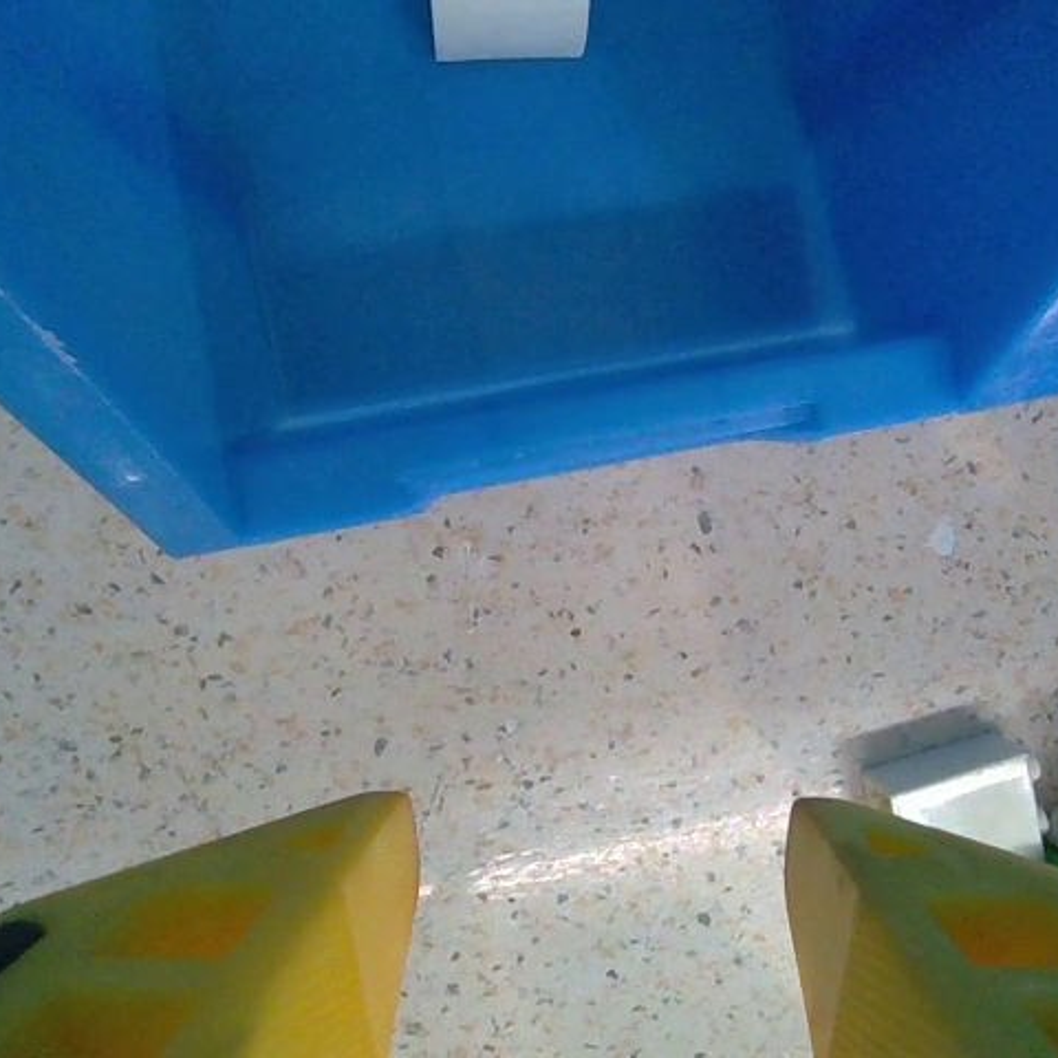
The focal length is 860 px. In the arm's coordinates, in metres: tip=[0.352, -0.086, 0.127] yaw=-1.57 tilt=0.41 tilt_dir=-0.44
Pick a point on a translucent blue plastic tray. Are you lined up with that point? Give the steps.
Translucent blue plastic tray: pixel (545, 419)
Where the gripper would land: (517, 620)
Gap right in the picture ≈ 0.001 m
Gap up in the picture ≈ 0.046 m
Picture right, in the arm's axes = (cos(yaw), sin(yaw)) = (cos(-1.57), sin(-1.57)) = (0.001, -1.000)
Picture up, in the arm's axes = (-sin(yaw), cos(yaw)) = (1.000, 0.001)
Move = gap right × picture right + gap up × picture up = 0.001 × (0.001, -1.000) + 0.046 × (1.000, 0.001) = (0.046, -0.001) m
New position = tip + move = (0.352, -0.086) + (0.046, -0.001) = (0.398, -0.087) m
Distance to move = √(0.046² + (-0.001)²) = 0.046 m
Lined up (within 0.02 m)? 0.046 ≥ 0.02, so no
